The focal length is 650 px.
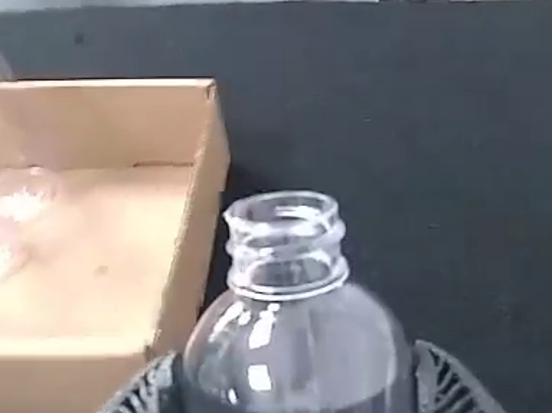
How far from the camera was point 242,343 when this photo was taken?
10.8cm

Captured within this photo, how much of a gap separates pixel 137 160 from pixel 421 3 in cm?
19.6

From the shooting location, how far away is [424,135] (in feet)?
1.08

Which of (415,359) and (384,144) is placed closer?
(415,359)

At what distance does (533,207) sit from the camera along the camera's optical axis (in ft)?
0.95

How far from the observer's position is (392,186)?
31.1 centimetres

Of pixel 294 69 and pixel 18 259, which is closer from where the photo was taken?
pixel 18 259

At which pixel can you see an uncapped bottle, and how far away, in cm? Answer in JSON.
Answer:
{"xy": [287, 305], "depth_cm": 10.8}

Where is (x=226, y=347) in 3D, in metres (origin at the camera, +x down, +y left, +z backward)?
(0.024, 0.008, -0.109)

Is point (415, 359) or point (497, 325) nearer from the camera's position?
point (415, 359)

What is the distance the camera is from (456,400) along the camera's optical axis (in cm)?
10.1

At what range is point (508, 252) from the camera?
0.907ft

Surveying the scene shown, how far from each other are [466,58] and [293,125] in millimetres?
105

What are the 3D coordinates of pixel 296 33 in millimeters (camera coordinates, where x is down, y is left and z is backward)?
(-103, -12, -400)

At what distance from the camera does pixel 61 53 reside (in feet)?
1.38

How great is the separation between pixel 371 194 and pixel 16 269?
16.8 cm

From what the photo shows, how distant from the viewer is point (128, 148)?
13.24 inches

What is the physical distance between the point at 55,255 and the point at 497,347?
203 millimetres
